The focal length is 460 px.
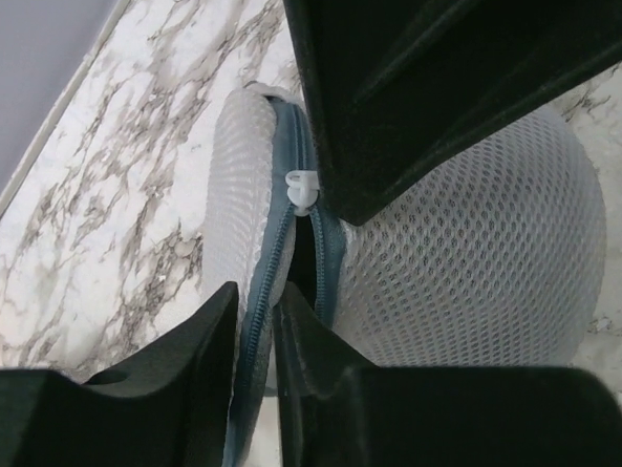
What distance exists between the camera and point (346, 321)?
137mm

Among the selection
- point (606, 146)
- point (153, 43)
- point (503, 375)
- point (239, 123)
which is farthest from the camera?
point (153, 43)

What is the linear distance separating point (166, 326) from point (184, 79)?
0.833ft

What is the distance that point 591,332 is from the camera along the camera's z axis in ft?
0.842

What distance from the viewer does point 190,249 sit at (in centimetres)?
40.4

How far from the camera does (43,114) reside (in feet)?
1.928

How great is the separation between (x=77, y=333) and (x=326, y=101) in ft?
1.487

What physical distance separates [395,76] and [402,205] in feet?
0.172

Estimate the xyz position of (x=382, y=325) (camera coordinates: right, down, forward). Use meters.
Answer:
(0.022, 0.029, 0.144)

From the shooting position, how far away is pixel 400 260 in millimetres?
137

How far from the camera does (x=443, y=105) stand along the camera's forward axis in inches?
3.65

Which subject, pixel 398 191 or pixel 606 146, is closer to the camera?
pixel 398 191

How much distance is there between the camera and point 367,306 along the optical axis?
13.7 centimetres

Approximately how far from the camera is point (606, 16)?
0.074 m

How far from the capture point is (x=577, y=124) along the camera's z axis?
0.285 meters

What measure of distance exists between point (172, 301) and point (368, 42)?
0.358m

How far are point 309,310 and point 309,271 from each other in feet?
0.073

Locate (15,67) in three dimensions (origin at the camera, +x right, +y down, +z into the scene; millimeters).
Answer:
(-368, -207, 536)

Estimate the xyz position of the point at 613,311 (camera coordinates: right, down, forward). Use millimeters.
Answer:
(162, 42, 254)

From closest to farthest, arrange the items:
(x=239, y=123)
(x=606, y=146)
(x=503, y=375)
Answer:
(x=503, y=375)
(x=239, y=123)
(x=606, y=146)

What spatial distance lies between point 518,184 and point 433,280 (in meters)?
0.044

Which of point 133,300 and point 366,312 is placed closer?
point 366,312

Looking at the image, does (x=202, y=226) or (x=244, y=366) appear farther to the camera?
(x=202, y=226)
